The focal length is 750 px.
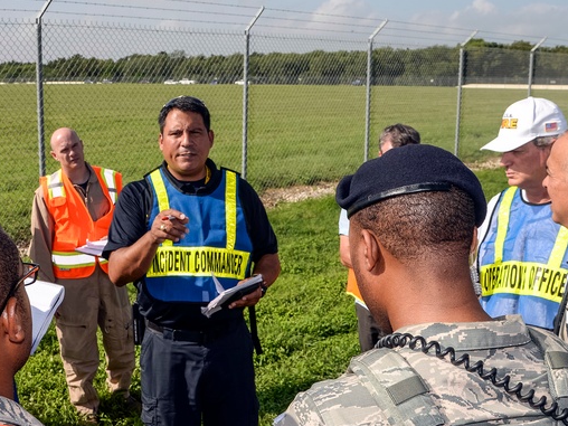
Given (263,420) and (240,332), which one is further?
(263,420)

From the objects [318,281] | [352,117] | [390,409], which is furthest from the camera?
[352,117]

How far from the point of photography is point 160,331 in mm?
3638

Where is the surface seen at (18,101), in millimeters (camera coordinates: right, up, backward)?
(-3740, 1583, -10322)

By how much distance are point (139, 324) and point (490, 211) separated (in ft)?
6.01

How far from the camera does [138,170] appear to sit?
14147mm

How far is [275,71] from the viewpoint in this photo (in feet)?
39.0

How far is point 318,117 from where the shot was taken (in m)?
26.0

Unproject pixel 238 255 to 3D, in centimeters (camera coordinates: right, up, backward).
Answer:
(-23, -21, -375)

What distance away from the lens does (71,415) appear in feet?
16.8

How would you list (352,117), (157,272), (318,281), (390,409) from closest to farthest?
(390,409), (157,272), (318,281), (352,117)

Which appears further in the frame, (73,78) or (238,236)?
(73,78)

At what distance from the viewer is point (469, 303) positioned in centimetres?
174

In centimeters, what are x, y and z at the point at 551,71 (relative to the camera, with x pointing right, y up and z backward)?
(681, 361, -2050)

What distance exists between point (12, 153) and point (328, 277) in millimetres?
10234

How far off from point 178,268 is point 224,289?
0.25 meters

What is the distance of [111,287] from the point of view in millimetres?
5513

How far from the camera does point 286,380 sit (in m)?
5.75

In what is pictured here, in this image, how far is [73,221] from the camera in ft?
17.8

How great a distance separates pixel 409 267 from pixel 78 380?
3931 millimetres

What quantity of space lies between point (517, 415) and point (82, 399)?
13.7ft

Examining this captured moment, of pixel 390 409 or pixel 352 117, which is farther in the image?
pixel 352 117

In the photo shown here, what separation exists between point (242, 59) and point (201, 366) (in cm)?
729
